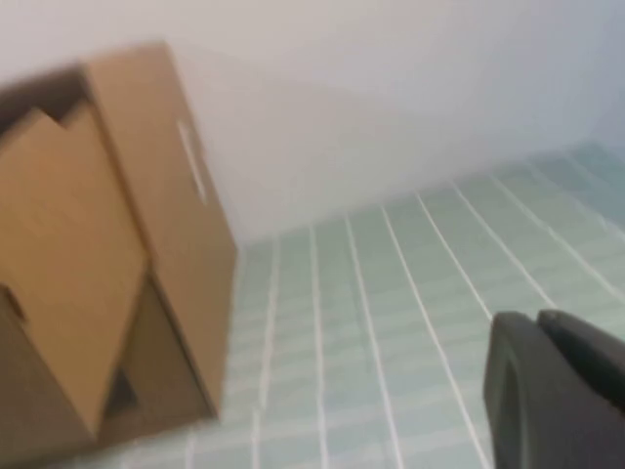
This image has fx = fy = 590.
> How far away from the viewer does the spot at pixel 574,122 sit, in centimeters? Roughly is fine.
approximately 66cm
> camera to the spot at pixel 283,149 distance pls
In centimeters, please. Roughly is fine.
approximately 67cm
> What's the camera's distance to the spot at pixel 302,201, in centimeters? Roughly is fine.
approximately 69cm
